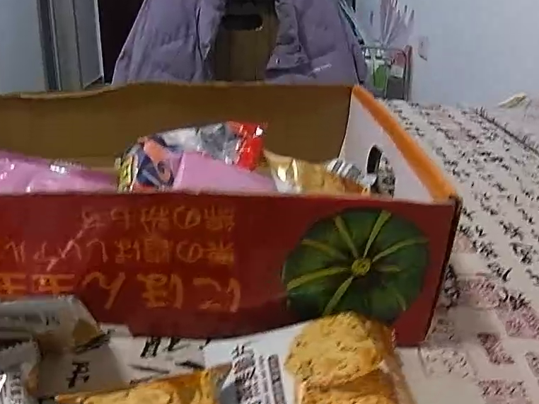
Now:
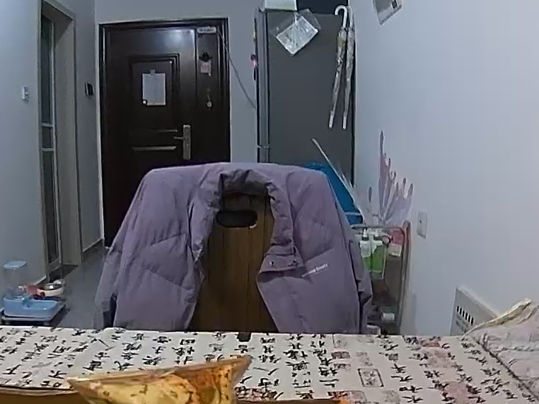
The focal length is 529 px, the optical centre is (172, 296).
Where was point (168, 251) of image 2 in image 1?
[177, 51]
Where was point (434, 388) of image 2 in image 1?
[436, 130]
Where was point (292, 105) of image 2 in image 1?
out of view
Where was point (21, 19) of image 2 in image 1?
out of view
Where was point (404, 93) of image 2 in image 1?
out of view
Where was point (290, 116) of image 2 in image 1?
out of view
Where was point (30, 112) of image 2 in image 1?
out of view
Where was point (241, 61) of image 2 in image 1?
out of view
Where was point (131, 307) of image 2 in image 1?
hidden
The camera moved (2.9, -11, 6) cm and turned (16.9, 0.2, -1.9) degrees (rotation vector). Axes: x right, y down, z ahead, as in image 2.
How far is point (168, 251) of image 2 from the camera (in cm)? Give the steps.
Match in image 1: (177, 51)
Lens distortion: too large to triangulate
Depth ≈ 116.0 cm
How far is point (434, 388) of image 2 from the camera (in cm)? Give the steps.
Match in image 1: (436, 130)
Lens distortion: too large to triangulate
Depth ≈ 48.0 cm
